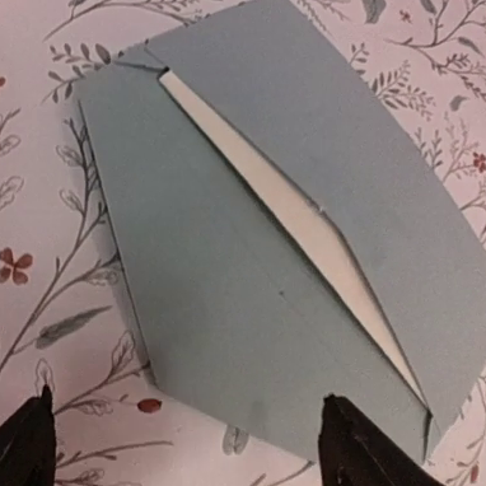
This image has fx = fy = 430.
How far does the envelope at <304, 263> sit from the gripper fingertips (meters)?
About 0.094 meters
